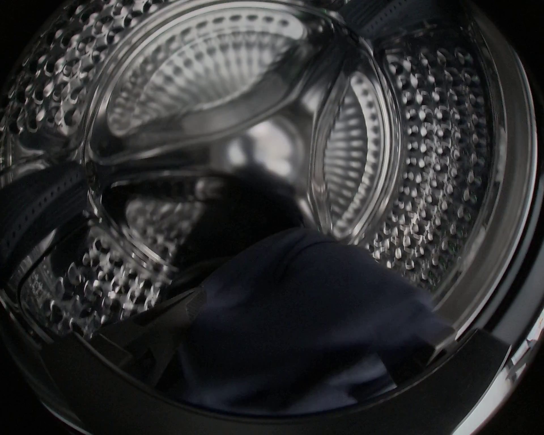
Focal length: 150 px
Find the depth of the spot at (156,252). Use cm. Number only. 19
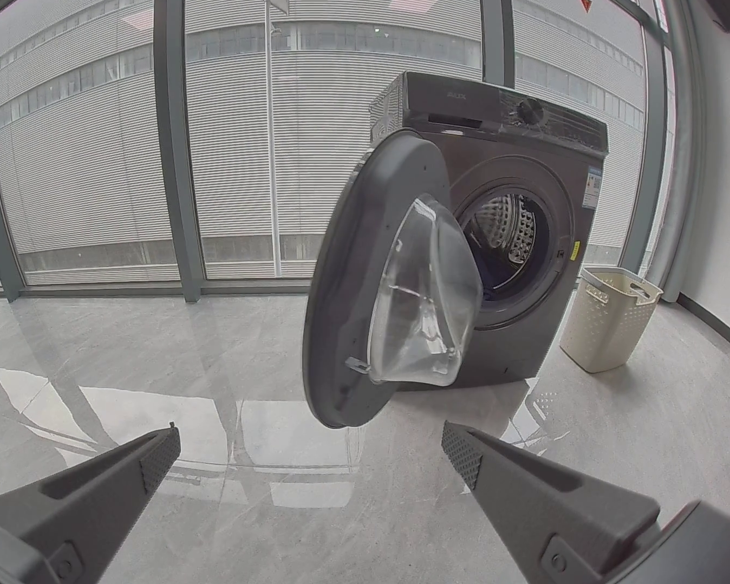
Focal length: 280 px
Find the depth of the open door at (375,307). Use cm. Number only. 31
